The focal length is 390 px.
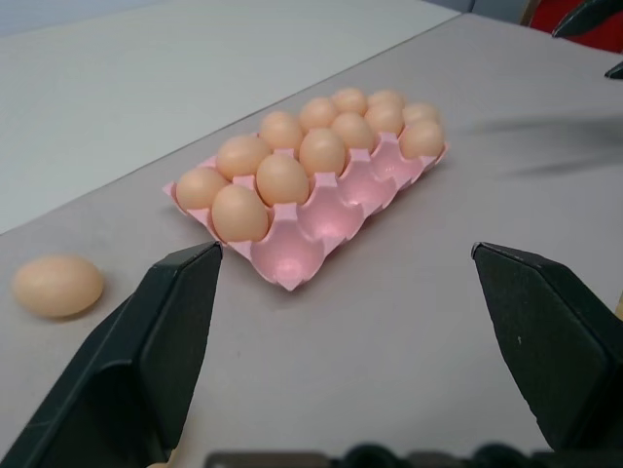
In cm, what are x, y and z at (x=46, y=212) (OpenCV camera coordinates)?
(-19.9, -1.8, 28.5)

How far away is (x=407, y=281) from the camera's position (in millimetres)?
264

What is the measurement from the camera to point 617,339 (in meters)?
0.061

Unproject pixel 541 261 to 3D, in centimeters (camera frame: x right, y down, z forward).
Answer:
(4.8, 0.5, 7.9)

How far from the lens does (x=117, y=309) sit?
0.068 meters

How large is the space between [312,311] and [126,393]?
185 millimetres

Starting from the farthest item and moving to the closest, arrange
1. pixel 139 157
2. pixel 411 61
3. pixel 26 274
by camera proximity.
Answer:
1. pixel 411 61
2. pixel 139 157
3. pixel 26 274

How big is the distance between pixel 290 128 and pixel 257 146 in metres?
0.041

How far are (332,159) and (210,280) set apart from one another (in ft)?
0.724

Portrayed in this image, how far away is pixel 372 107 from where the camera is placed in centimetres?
35.8

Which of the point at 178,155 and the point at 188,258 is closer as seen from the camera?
the point at 188,258

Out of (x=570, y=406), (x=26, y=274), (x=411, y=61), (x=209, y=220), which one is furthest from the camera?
(x=411, y=61)

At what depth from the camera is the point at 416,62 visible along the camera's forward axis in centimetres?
52.8

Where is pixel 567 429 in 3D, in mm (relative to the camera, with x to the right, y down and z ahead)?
(46, 35, 68)

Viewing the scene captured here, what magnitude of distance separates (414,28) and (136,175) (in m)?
0.520

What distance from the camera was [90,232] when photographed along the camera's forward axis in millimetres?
275

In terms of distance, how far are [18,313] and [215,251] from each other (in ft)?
0.650

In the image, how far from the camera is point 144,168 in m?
0.330

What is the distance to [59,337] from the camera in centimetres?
21.5

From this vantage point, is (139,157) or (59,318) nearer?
(59,318)

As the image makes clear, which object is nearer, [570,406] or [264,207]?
[570,406]

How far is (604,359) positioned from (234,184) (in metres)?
0.234

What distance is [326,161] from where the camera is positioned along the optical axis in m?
0.298
